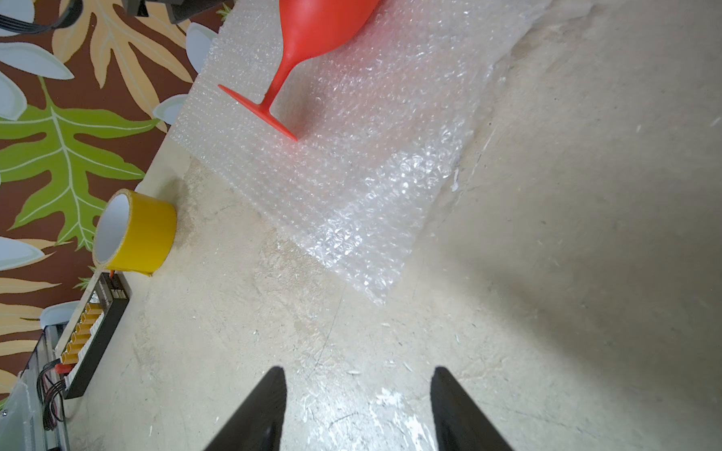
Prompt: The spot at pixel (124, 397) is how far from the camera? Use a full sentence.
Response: The z-distance from the camera to the spot at pixel (124, 397) is 12.0 inches.

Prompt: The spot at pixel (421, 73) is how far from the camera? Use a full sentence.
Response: The z-distance from the camera to the spot at pixel (421, 73) is 8.6 inches.

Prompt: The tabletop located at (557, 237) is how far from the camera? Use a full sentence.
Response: The z-distance from the camera to the tabletop located at (557, 237) is 6.0 inches.

